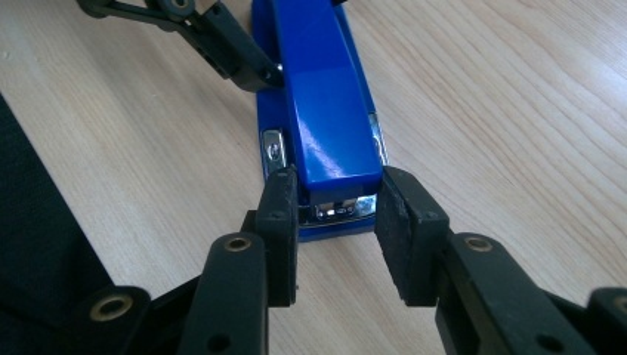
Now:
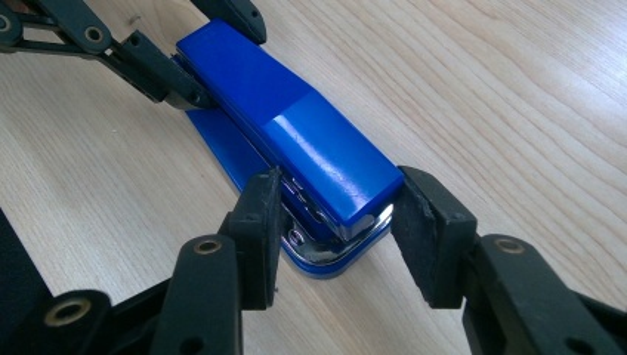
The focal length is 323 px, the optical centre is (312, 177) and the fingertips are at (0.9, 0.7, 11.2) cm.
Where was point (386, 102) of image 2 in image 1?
[419, 83]
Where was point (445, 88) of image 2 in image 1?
[477, 72]
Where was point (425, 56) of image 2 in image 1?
[458, 41]
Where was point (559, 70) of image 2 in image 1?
[590, 60]
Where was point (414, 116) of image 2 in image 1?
[446, 97]
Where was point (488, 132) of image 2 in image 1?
[517, 117]
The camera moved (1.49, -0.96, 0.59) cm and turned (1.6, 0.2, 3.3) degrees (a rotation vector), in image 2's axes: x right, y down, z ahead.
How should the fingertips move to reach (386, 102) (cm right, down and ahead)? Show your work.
Same point in image 1: (419, 83)
Lens distortion: small
Corrected for the turn = (419, 83) rotated by (-1.6, -0.2, -3.3) degrees = (412, 87)
Parallax in x = 412 - 386 = 26 px
Pixels from centre = 412 - 312 = 100 px
Depth = (focal length · move right - pixels from centre · move ahead) / parallax = (323 · 1.49 - 100 · 0.59) / 26 = (481.27 - 59) / 26 = 422.27 / 26 = 16.2 cm
Right of the camera = (x - centre x) · depth / focal length = (386 - 312) · 16.2 / 323 = 3.7 cm
Down from the camera = (y - centre y) · depth / focal length = (102 - 177) · 16.2 / 323 = -3.8 cm
Offset = (right, down, depth) - fingertips = (3.7, -3.8, 16.2) - (0.9, 0.7, 11.2) = (2.8, -4.5, 5.0) cm
Between the fingers? no
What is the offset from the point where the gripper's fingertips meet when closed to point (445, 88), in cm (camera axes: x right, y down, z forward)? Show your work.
Same point in image 1: (477, 72)
Lens distortion: small
Corrected for the turn = (477, 72) rotated by (-1.6, -0.2, -3.3) degrees = (468, 73)
Parallax in x = 468 - 445 = 23 px
Pixels from centre = 468 - 312 = 156 px
Depth = (focal length · move right - pixels from centre · move ahead) / parallax = (323 · 1.49 - 156 · 0.59) / 23 = (481.27 - 92.04) / 23 = 389.23 / 23 = 16.9 cm
Right of the camera = (x - centre x) · depth / focal length = (445 - 312) · 16.9 / 323 = 7.0 cm
Down from the camera = (y - centre y) · depth / focal length = (88 - 177) · 16.9 / 323 = -4.7 cm
Offset = (right, down, depth) - fingertips = (7.0, -4.7, 16.9) - (0.9, 0.7, 11.2) = (6.1, -5.4, 5.7) cm
Between the fingers? no
